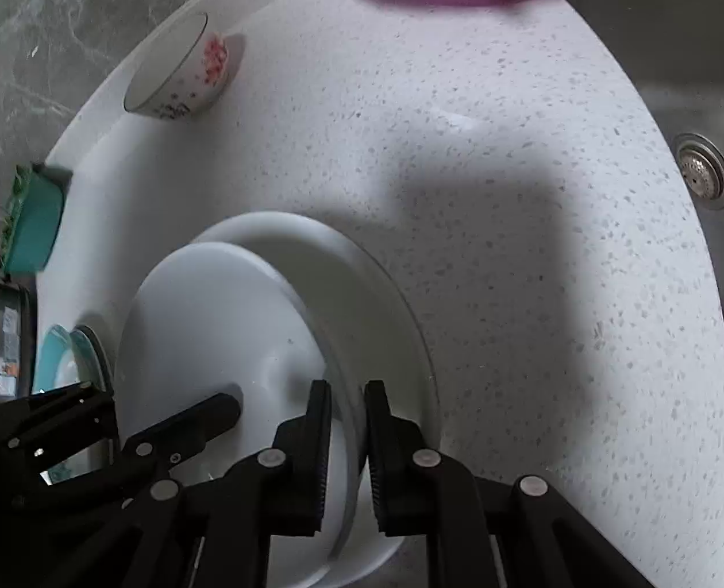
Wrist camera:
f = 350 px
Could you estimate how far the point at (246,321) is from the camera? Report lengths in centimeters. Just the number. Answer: 15.9
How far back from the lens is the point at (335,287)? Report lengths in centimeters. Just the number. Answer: 14.9
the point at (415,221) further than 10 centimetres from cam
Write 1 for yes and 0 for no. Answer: 1
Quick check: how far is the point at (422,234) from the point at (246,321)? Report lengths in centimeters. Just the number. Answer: 9.4
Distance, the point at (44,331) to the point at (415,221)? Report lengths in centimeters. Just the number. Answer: 58.7
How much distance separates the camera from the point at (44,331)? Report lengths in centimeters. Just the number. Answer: 38.9
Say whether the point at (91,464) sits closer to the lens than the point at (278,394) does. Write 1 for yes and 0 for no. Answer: 0
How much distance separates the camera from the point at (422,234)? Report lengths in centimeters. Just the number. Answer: 16.9
